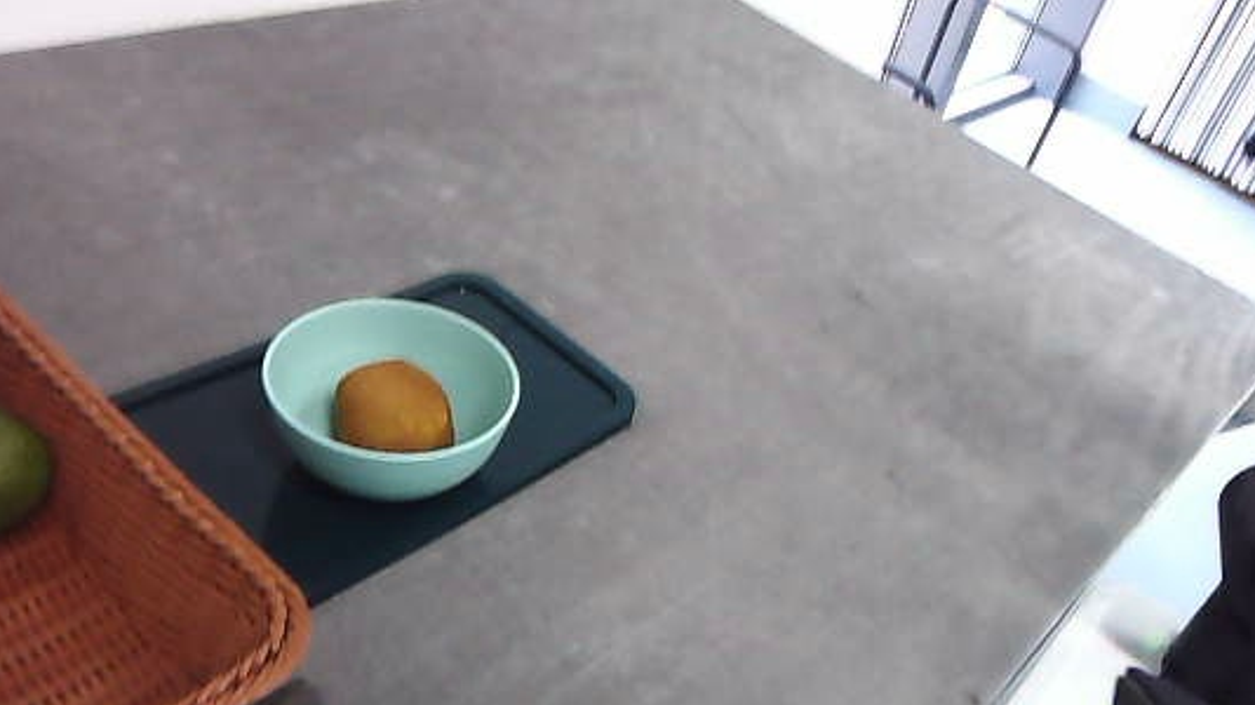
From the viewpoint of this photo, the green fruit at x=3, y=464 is 0.43 meters away.
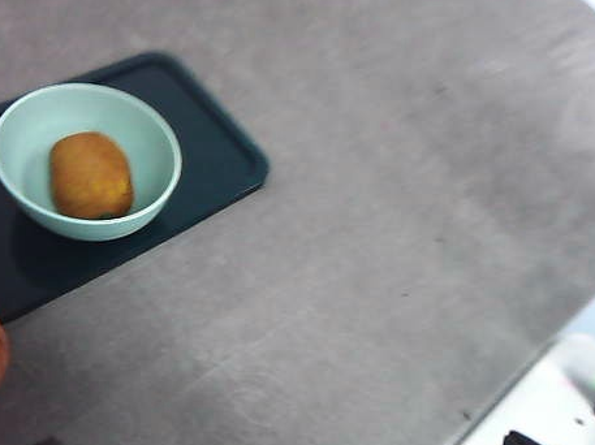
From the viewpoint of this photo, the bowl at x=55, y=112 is 0.43 meters away.
